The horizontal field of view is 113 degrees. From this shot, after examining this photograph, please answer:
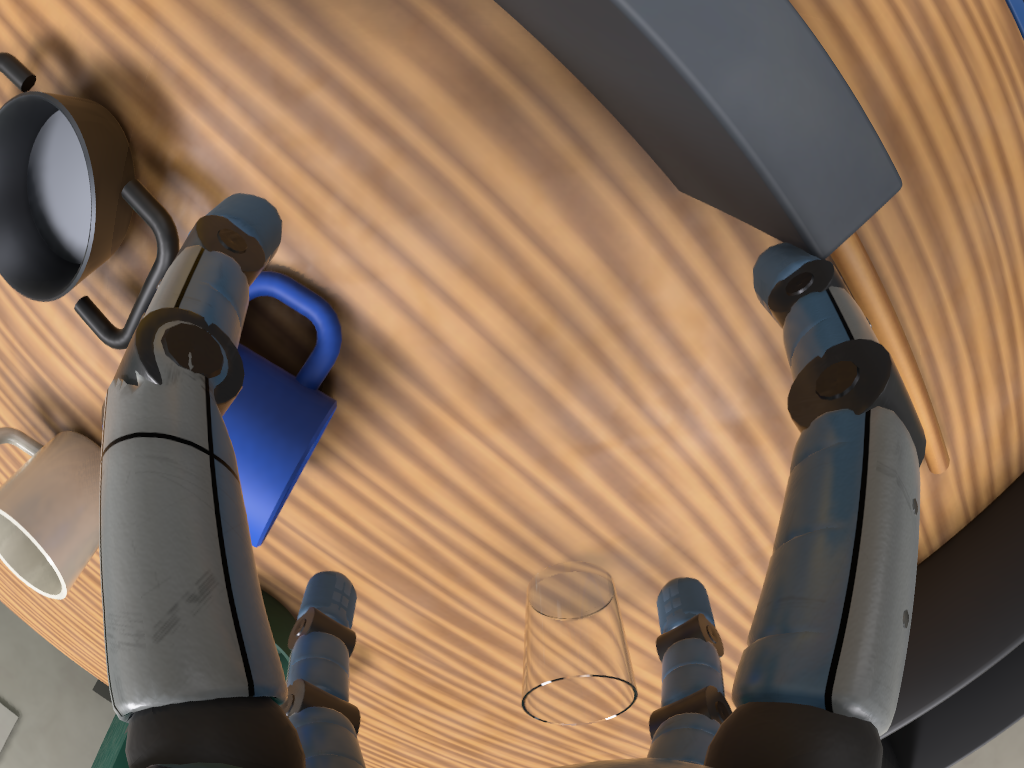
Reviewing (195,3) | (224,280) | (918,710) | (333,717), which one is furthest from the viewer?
(918,710)

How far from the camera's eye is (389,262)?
0.209 metres

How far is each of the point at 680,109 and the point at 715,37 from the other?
2.4 cm

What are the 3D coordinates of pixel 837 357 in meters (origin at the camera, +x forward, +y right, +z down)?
(0.067, 0.048, -0.004)

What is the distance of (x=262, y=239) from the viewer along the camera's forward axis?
9.5 cm

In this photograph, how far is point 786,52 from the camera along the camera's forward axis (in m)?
0.076

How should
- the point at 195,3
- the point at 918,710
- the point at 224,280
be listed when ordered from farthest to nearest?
the point at 918,710 → the point at 195,3 → the point at 224,280

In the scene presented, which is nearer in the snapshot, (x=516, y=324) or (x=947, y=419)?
(x=516, y=324)

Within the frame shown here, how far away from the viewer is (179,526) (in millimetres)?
45

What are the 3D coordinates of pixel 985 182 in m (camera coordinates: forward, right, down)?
(0.176, 0.245, -0.104)

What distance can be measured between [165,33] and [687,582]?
0.306m

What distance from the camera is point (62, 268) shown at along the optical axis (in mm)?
194

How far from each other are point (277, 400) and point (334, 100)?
4.78 inches

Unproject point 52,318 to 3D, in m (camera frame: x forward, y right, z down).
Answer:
(0.219, -0.269, -0.038)

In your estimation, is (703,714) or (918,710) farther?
(918,710)

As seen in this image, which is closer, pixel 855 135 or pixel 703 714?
pixel 855 135

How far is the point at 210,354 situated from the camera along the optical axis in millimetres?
63

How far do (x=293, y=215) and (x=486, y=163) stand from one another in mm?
84

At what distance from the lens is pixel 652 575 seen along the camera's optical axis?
0.297m

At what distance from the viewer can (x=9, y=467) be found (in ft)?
0.914

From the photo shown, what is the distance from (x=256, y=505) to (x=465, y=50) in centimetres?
19.0

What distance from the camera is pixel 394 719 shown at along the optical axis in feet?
1.319

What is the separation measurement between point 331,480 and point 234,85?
201mm
